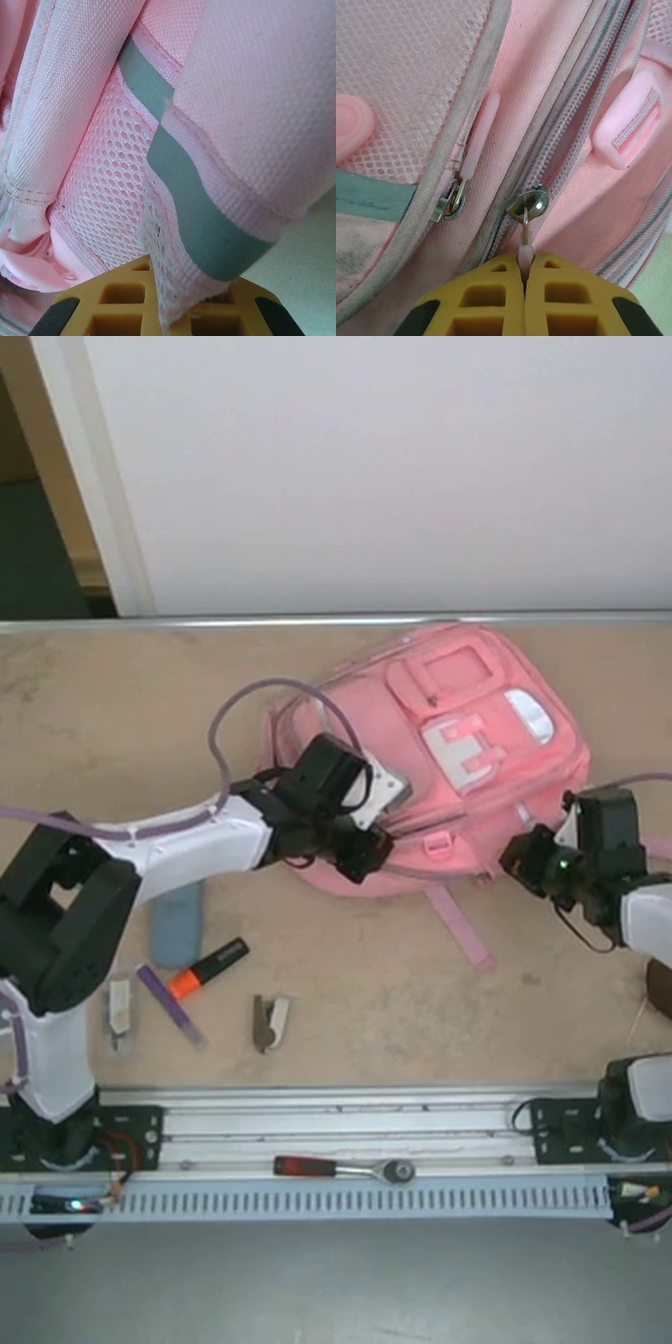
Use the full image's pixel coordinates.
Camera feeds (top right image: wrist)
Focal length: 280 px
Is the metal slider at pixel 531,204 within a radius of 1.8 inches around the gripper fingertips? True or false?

True.

